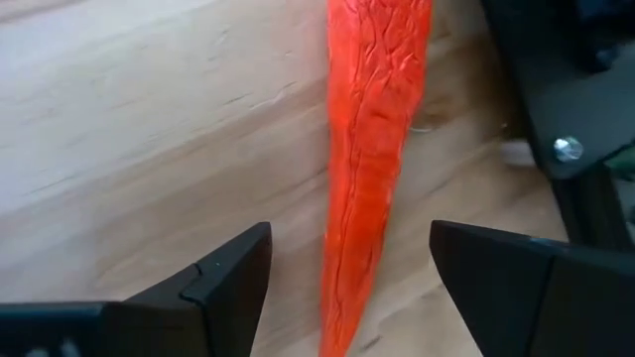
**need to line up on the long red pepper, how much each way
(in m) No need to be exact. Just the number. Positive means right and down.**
0.01, -0.07

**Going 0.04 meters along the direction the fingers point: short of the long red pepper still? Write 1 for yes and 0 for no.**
0

